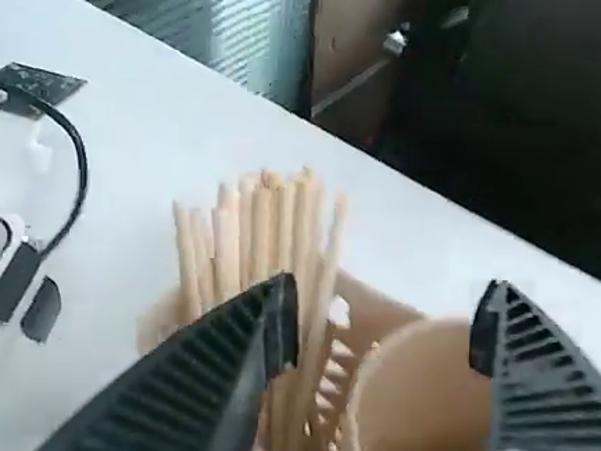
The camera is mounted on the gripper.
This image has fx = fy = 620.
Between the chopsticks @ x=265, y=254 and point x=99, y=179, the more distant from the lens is point x=99, y=179.
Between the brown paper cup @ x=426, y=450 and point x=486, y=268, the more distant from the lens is point x=486, y=268.
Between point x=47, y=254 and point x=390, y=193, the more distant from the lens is point x=390, y=193.
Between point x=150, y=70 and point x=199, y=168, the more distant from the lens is point x=150, y=70.
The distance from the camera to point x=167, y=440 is 8.7 cm.
